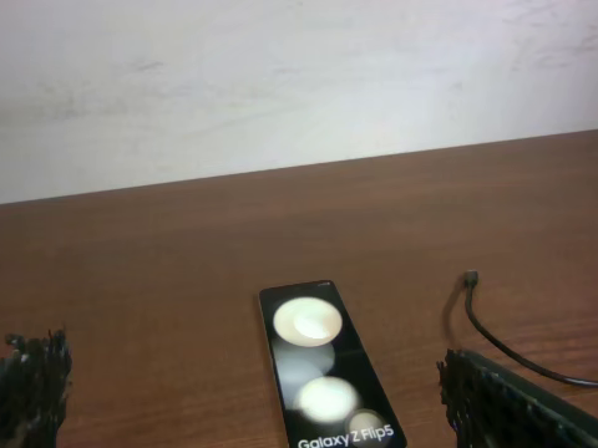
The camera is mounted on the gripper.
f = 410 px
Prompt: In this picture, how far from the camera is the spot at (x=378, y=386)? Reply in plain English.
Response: The z-distance from the camera to the spot at (x=378, y=386) is 287 mm.

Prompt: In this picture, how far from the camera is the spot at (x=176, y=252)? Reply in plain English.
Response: The z-distance from the camera to the spot at (x=176, y=252) is 443 mm.

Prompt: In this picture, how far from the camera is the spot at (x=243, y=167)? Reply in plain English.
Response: The z-distance from the camera to the spot at (x=243, y=167) is 623 mm.

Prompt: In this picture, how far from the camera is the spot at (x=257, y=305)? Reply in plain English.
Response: The z-distance from the camera to the spot at (x=257, y=305) is 365 mm.

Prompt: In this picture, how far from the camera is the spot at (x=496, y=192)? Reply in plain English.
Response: The z-distance from the camera to the spot at (x=496, y=192) is 540 mm.

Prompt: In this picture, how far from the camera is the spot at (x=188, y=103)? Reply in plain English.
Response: The z-distance from the camera to the spot at (x=188, y=103) is 559 mm.

